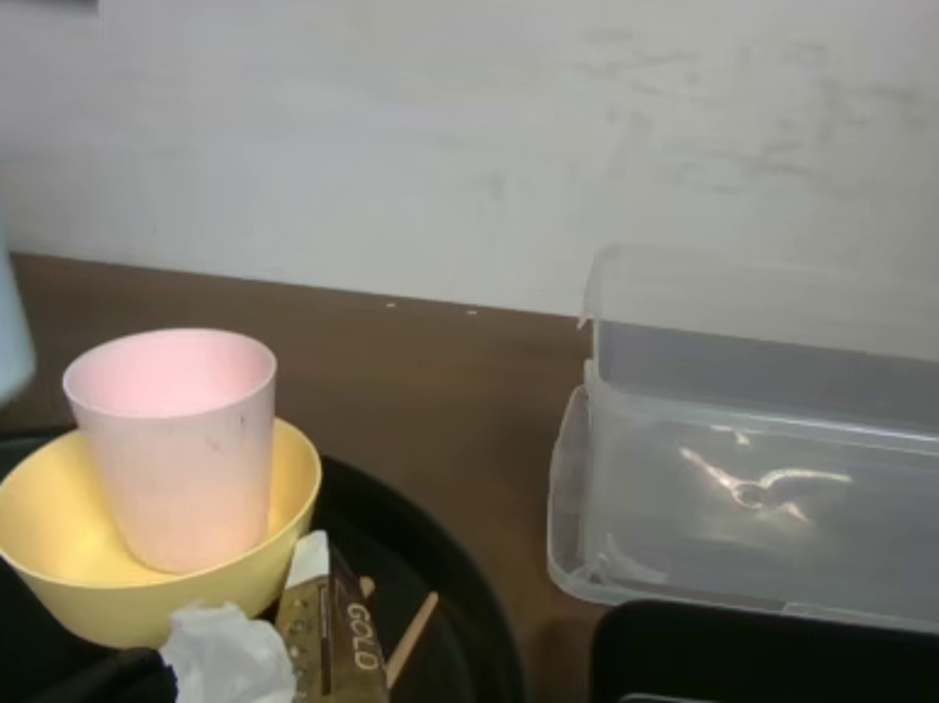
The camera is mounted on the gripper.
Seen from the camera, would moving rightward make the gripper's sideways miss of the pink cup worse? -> yes
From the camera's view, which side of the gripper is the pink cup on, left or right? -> left
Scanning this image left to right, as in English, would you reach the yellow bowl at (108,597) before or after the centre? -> before
